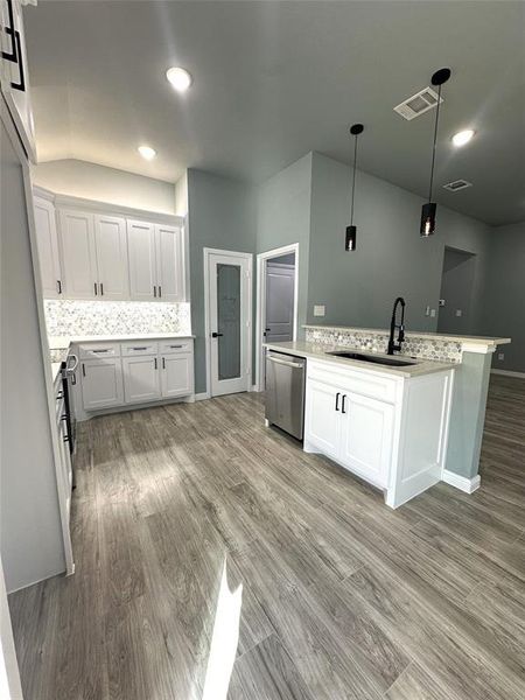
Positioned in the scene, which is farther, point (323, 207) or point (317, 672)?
point (323, 207)

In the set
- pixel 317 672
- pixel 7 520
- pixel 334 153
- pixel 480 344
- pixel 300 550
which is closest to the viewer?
pixel 317 672

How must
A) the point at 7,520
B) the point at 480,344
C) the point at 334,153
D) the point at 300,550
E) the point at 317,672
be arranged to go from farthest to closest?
the point at 334,153 > the point at 480,344 > the point at 300,550 > the point at 7,520 > the point at 317,672

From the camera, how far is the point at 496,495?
2131 millimetres

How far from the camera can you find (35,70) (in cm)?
216

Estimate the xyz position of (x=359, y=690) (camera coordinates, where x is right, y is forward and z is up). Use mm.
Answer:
(353, 1040, -1232)

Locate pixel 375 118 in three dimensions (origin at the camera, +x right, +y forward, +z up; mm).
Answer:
(1069, 2725, 2198)

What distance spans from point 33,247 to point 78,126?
2565 millimetres

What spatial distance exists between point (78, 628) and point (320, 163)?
422 cm

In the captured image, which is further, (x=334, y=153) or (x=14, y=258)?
(x=334, y=153)

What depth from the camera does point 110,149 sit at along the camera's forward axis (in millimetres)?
3326

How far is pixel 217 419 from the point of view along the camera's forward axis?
3.48m

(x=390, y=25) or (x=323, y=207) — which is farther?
(x=323, y=207)

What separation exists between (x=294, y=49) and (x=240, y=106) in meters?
0.72

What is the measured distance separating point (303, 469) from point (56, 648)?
1.75 m

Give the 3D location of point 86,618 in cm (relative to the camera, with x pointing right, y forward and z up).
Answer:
(-77, 126, -118)

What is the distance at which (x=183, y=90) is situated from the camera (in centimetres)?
237

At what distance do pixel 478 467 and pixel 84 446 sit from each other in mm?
3605

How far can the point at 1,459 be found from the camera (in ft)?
4.06

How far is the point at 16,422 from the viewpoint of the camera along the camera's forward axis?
1271 millimetres

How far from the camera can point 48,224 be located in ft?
10.3

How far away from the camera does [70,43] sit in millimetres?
1951

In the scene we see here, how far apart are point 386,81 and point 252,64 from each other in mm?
1064
